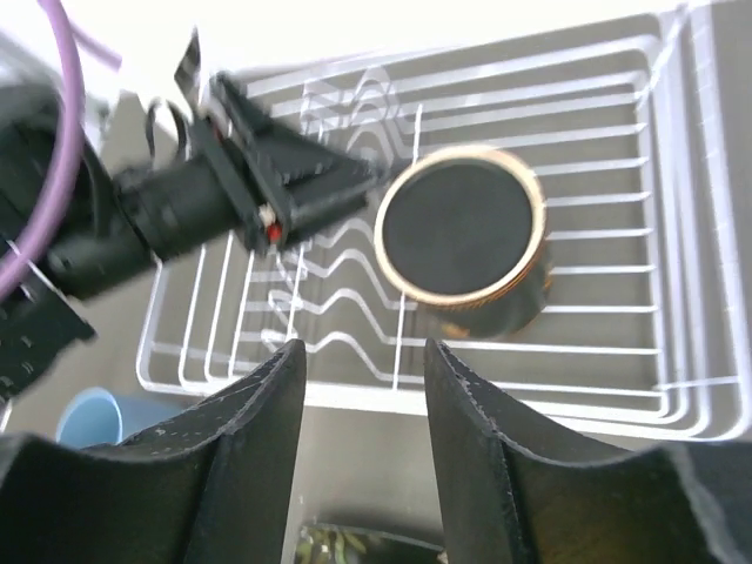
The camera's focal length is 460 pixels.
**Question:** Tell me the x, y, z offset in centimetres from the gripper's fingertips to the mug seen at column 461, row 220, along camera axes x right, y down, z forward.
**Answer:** 5.5, -5.9, 12.7

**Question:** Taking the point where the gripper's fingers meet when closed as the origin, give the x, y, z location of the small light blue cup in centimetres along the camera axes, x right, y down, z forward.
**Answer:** -24.6, 9.8, 26.4

